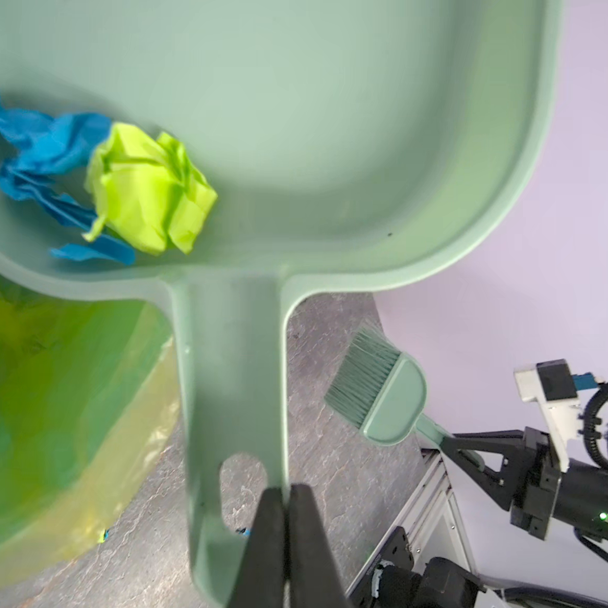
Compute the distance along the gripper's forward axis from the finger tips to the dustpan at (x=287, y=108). 4.9cm
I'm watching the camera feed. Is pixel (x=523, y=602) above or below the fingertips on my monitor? below
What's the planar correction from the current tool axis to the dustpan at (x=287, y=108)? 0.4cm right, 9.0cm up
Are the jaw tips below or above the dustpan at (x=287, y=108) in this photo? below
